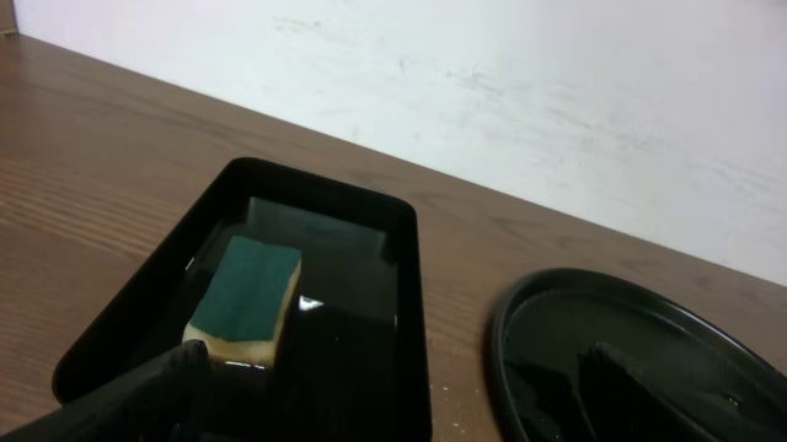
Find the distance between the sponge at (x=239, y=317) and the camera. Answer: 25.3 cm from the camera.
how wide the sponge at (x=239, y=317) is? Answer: Best guess: 5.2 cm.
